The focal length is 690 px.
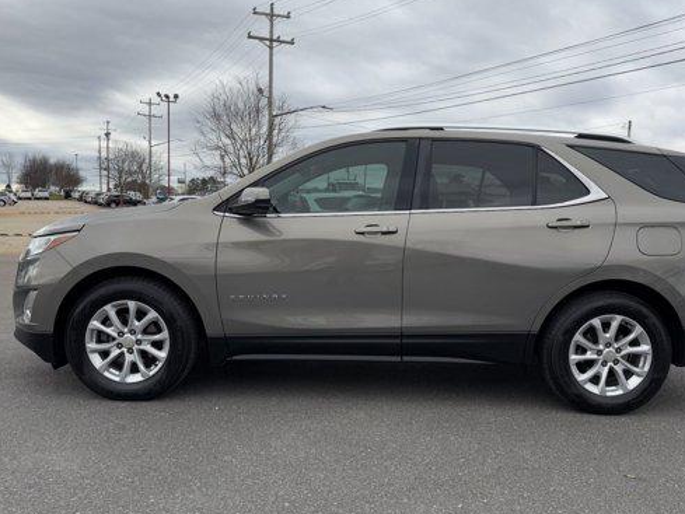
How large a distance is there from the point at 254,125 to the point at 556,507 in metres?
42.8

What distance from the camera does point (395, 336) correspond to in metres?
4.40

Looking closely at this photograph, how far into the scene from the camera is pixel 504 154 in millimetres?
4581

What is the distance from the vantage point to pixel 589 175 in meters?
4.49

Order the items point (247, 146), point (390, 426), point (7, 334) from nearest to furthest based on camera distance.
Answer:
point (390, 426) < point (7, 334) < point (247, 146)

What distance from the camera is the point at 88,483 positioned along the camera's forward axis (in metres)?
3.32

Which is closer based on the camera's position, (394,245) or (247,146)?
(394,245)

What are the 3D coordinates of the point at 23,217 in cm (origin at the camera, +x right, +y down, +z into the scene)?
(-1860, -228, 4041)

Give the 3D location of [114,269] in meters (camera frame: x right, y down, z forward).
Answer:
(-1.49, 0.08, 4.52)

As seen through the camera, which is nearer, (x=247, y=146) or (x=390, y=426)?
(x=390, y=426)

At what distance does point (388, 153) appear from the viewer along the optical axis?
4.59 meters

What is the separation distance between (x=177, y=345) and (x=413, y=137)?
2.07 m

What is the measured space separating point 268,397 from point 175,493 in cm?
147

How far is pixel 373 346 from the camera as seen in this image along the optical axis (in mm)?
4414

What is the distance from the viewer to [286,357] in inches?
177

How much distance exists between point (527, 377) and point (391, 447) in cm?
188

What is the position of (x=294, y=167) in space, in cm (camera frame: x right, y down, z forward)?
(-32, -60, 459)

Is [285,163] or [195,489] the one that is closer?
[195,489]

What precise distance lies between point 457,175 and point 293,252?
1195mm

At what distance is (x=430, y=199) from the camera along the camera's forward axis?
447 centimetres

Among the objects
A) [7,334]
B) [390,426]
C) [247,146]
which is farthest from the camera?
[247,146]

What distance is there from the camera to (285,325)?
4426mm

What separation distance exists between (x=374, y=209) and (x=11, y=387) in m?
2.85
